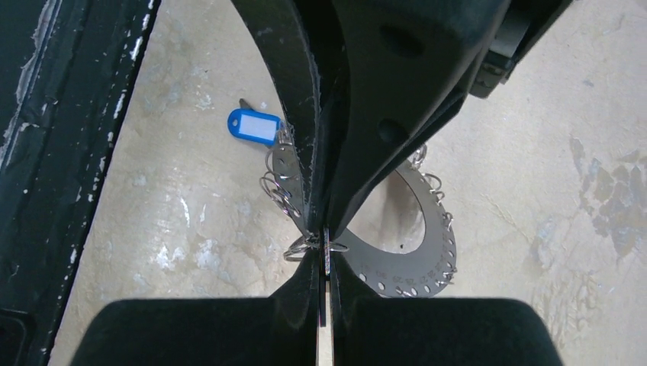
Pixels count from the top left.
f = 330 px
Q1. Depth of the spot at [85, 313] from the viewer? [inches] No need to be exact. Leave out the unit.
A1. 9

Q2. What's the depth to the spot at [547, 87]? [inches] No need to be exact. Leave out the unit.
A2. 12

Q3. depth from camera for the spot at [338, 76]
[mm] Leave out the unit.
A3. 84

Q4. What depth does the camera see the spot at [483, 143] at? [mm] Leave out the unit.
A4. 282

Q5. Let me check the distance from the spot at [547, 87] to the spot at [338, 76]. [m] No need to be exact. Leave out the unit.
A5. 0.29

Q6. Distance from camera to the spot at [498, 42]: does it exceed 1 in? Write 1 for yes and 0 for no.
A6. 1

